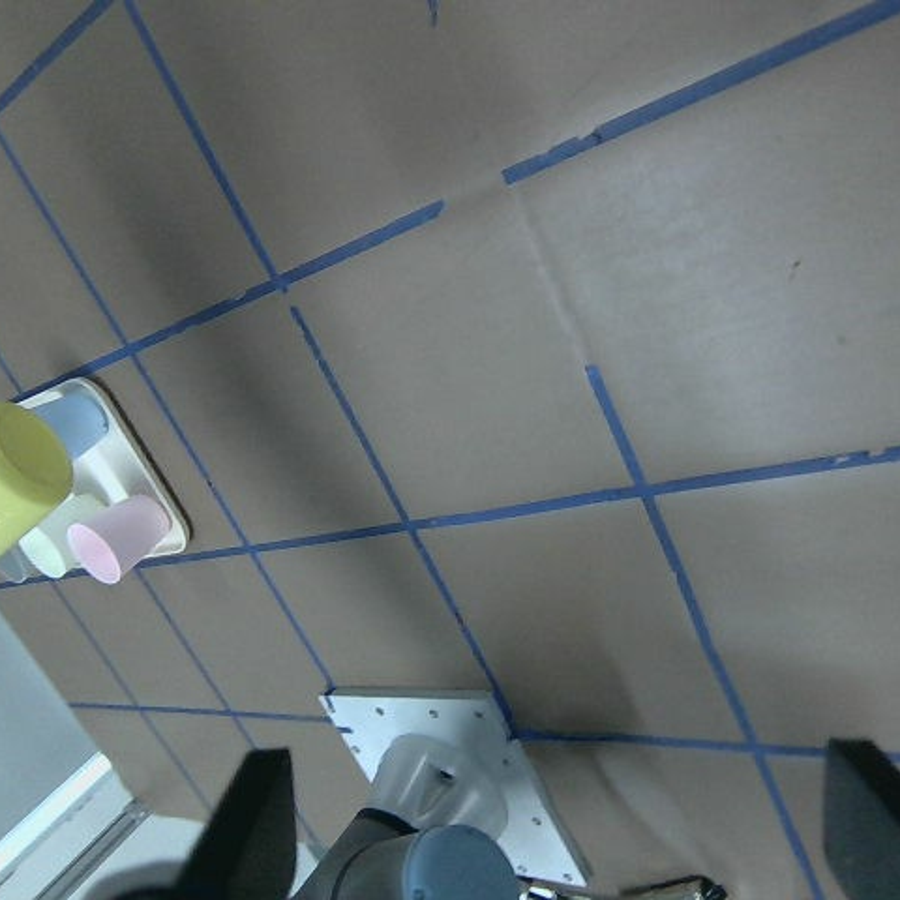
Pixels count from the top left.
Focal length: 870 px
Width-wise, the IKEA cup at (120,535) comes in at 2.5 inches.
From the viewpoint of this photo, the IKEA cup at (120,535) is 36.0 inches away.
